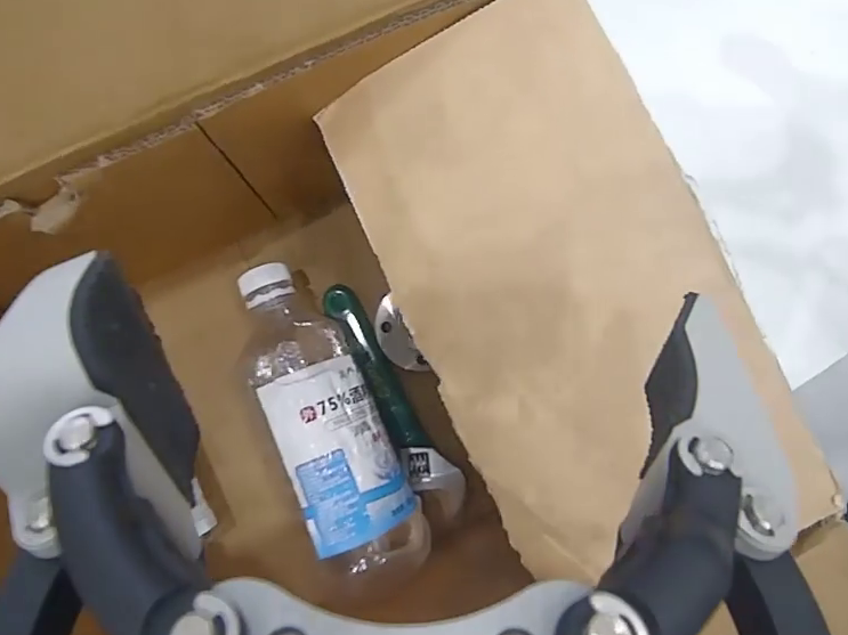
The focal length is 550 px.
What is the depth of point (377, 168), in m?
0.232
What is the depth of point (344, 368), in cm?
29.2
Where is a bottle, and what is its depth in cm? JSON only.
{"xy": [363, 515], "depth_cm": 27.3}
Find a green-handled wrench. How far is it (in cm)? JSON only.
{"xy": [434, 478], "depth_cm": 32.3}
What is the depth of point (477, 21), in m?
0.216
